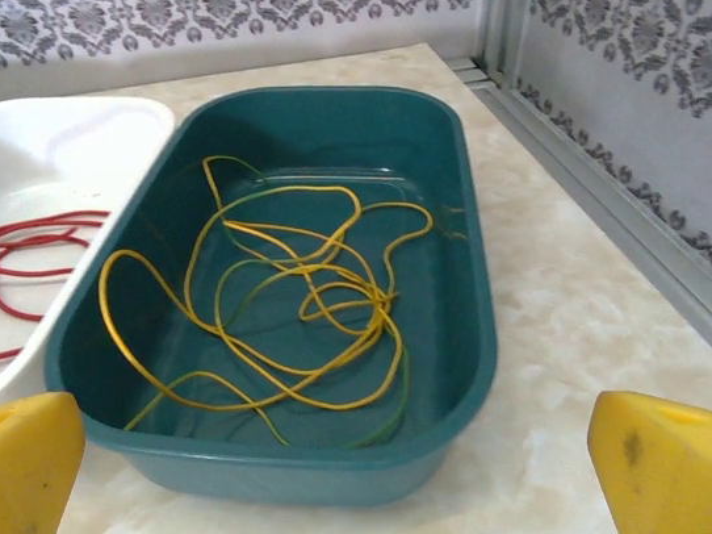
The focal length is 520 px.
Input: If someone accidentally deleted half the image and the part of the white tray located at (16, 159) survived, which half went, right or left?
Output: Right
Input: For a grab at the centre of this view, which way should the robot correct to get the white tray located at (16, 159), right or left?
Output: Left
